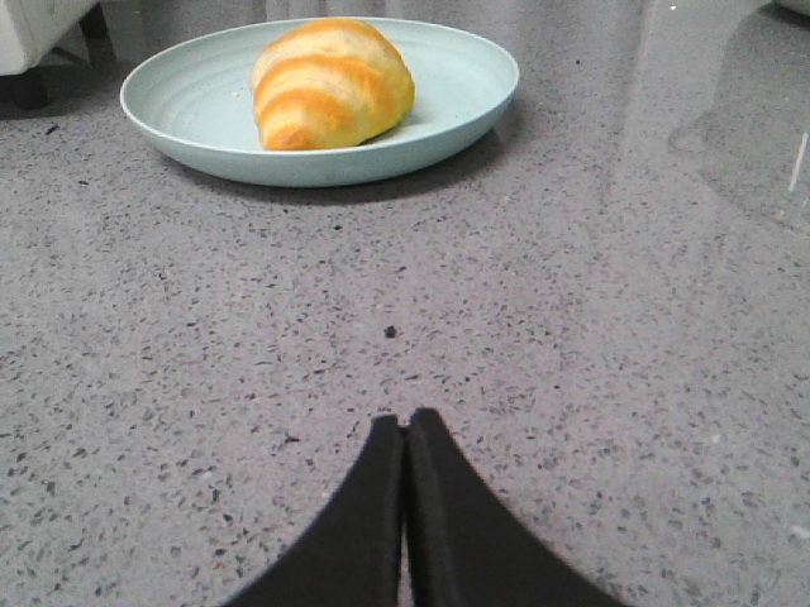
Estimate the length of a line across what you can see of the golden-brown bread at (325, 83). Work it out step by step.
Real size ~ 7.9 cm
Opposite edges: (252, 93), (411, 73)
Size in pixels = sqrt((411 - 252)**2 + (93 - 73)**2) = 160 px
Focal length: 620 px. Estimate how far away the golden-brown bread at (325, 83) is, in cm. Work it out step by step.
Distance = focal length * real size / size in pixels = 620 * 7.9 / 160 = 30.6 cm
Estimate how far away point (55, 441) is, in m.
0.17
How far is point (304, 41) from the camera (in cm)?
30.1
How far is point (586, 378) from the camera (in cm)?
18.4
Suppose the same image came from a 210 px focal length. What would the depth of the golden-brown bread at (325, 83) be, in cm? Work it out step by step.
Distance = focal length * real size / size in pixels = 210 * 7.9 / 160 = 10.4 cm
